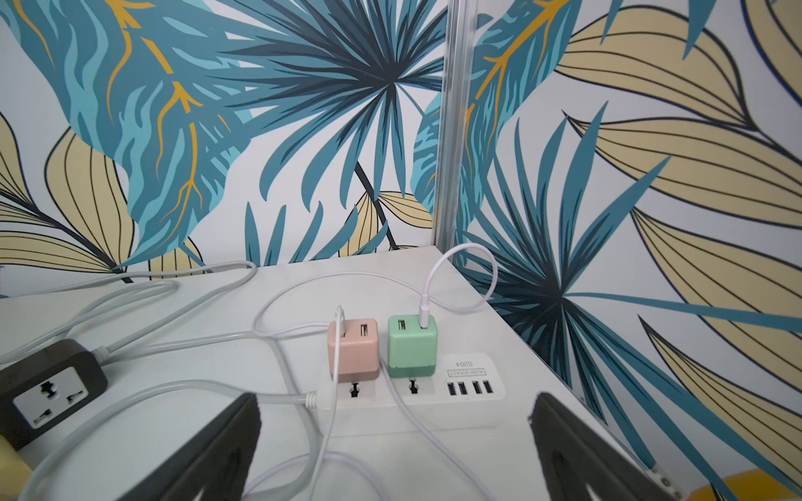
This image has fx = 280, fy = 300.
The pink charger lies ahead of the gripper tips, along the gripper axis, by 11 cm.
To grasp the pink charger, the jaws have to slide left.
